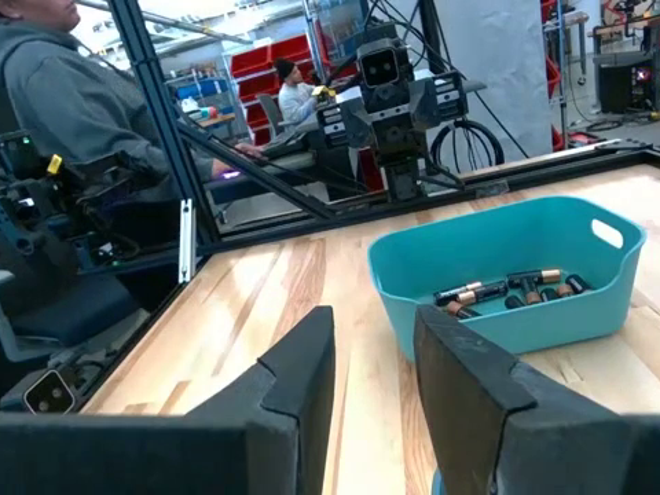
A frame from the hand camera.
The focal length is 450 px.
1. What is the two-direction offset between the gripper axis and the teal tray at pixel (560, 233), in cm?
right 20.9cm and down 7.6cm
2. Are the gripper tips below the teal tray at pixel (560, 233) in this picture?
yes
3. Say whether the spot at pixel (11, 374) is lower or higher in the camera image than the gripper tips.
lower
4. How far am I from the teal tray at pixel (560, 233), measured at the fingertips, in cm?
38.5cm
